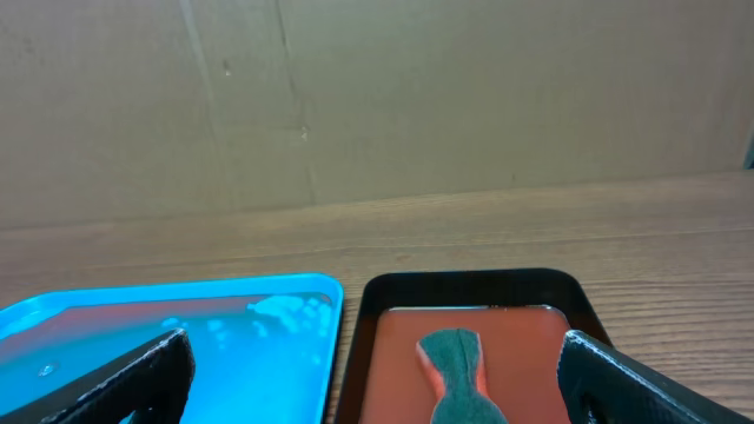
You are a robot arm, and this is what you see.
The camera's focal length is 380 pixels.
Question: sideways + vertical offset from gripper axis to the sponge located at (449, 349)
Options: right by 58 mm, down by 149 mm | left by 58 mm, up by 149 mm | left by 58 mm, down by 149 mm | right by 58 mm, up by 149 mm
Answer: right by 58 mm, down by 149 mm

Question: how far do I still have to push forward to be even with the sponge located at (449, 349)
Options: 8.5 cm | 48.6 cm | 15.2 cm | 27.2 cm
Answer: 15.2 cm

